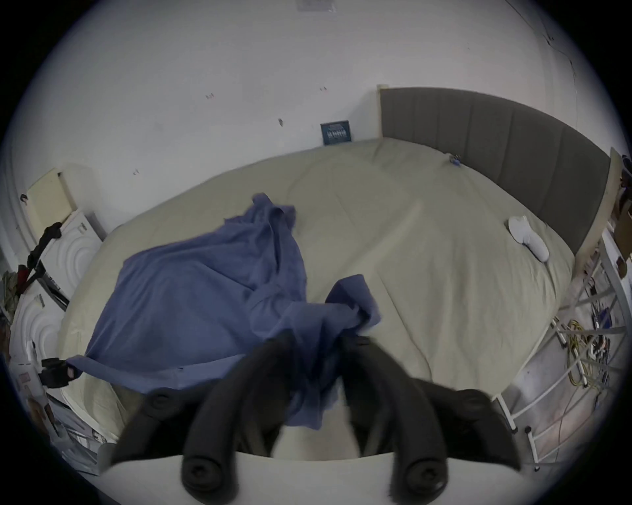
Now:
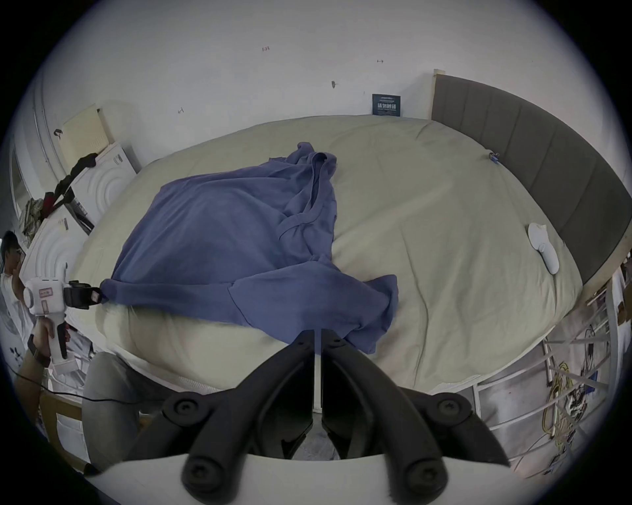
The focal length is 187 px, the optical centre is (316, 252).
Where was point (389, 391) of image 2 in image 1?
on the gripper
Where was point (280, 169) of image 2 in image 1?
[237, 233]
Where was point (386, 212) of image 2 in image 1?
[359, 260]
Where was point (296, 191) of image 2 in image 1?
[257, 255]
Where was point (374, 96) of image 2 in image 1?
[323, 126]
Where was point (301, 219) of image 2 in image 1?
[269, 290]
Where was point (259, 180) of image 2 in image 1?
[217, 247]
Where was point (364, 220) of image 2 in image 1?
[337, 277]
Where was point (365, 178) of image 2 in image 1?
[329, 223]
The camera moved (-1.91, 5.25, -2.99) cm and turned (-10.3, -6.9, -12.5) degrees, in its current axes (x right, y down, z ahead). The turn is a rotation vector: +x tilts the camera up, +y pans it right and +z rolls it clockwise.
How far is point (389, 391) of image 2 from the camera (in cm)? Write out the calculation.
Same point in image 1: it moves with the camera, so can't triangulate
Depth by eye ≈ 5.1 cm
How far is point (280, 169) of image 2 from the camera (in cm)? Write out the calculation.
Same point in image 1: (237, 233)
Lens distortion: too large to triangulate
Depth by eye ≈ 39.8 cm
